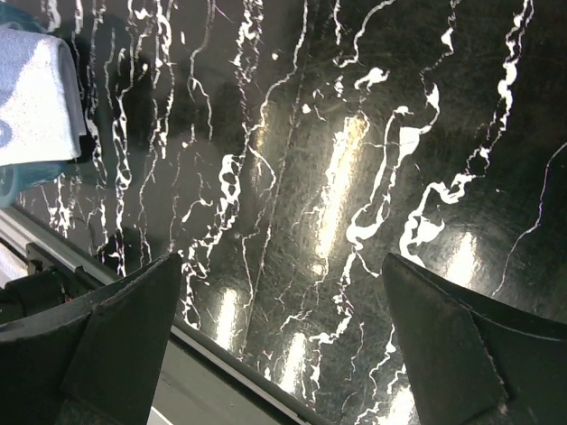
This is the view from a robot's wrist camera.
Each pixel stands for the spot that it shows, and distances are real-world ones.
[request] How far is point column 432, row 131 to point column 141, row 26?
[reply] 29.3 cm
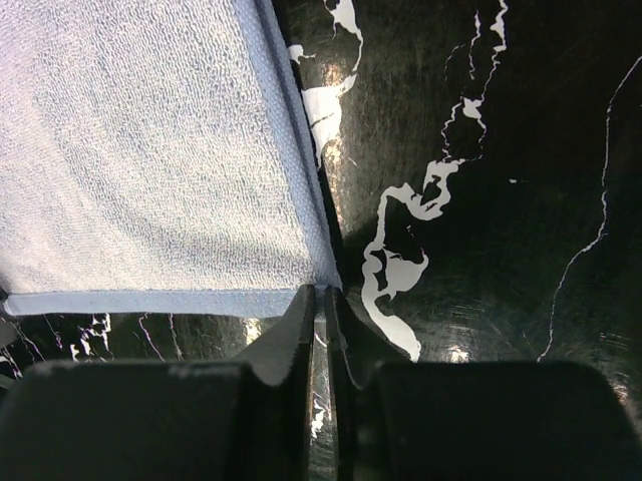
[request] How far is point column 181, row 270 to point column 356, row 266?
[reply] 8.4 cm
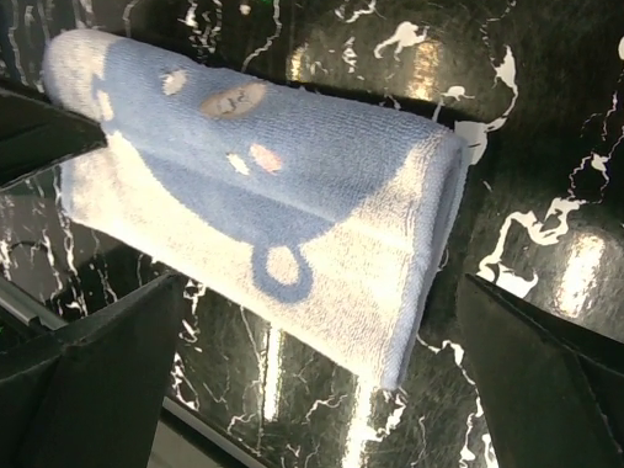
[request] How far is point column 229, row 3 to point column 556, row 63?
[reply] 14.9 cm
